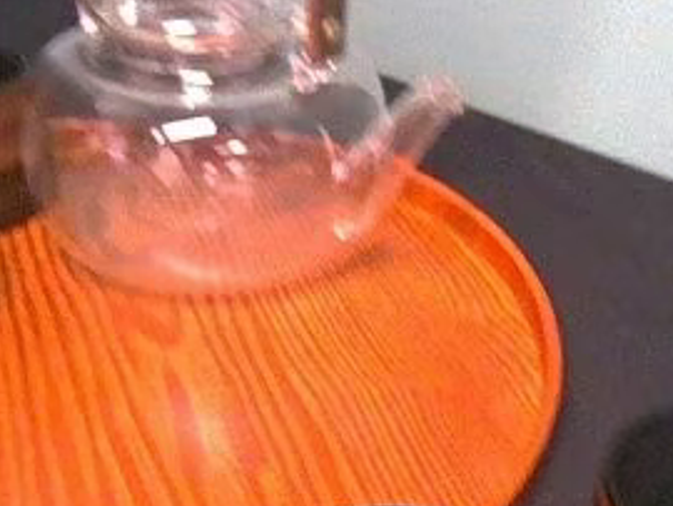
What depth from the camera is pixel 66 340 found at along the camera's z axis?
0.351m

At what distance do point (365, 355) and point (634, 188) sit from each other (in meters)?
0.199

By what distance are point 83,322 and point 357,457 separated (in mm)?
123

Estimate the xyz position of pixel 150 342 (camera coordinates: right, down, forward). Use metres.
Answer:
(-0.066, 0.032, 0.350)

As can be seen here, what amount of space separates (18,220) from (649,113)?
30.5 centimetres

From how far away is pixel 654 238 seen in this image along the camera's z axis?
0.434 metres

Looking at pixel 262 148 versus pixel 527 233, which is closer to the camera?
pixel 262 148

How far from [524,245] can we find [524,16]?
0.533ft

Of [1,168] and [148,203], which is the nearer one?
[148,203]

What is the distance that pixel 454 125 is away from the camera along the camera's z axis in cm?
54.3

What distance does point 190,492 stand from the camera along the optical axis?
0.283 metres

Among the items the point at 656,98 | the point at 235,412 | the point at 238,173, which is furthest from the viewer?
the point at 656,98

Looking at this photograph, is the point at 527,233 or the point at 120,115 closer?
the point at 120,115

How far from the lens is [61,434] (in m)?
0.306

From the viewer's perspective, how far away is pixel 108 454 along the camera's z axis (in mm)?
297

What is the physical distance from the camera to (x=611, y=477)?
0.218 metres

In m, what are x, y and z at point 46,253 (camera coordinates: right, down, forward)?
(-0.118, 0.001, 0.405)

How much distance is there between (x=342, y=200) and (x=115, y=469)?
0.129 metres

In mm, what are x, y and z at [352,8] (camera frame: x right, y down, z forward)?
(10, -146, 621)

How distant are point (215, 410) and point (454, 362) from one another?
0.085m

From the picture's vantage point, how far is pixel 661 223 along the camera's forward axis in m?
0.446

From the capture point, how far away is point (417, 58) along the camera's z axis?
1.953ft

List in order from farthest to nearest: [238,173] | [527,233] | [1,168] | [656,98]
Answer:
[656,98] > [527,233] > [1,168] > [238,173]
